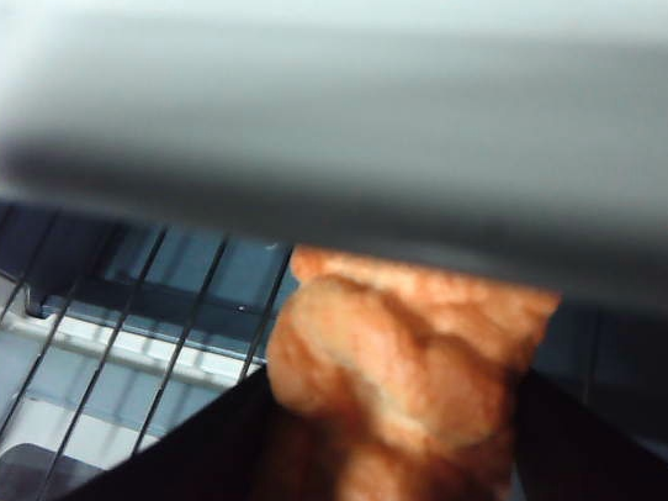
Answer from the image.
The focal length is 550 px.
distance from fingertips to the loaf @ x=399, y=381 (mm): 34
